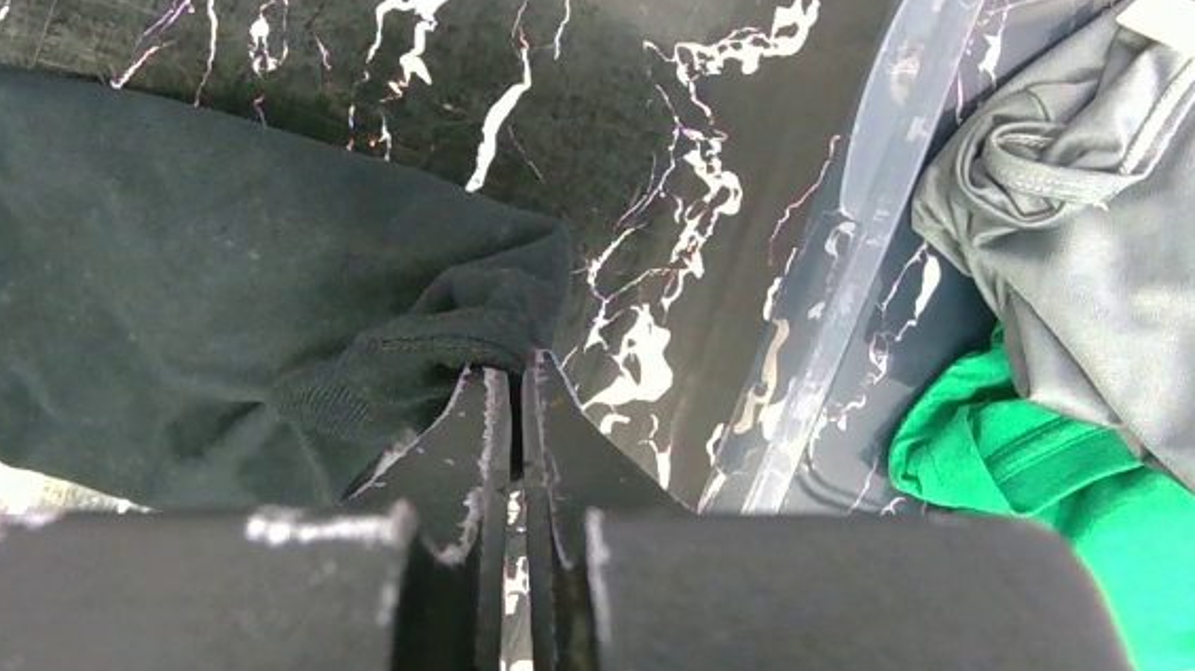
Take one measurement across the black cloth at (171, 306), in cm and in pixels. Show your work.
Physical span ~ 14.2 cm
Endpoints: (122, 495), (222, 115)
Span in the image = sqrt((222 - 122)**2 + (495 - 115)**2) = 393 px
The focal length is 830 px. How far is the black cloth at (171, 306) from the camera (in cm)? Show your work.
Distance from the camera = focal length * physical span / span in the image = 830 * 14.2 / 393 = 30.0 cm
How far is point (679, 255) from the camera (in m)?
0.34
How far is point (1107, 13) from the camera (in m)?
0.34
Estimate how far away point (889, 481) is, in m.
0.36
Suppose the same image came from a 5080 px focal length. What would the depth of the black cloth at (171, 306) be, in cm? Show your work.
Distance from the camera = focal length * physical span / span in the image = 5080 * 14.2 / 393 = 183.6 cm
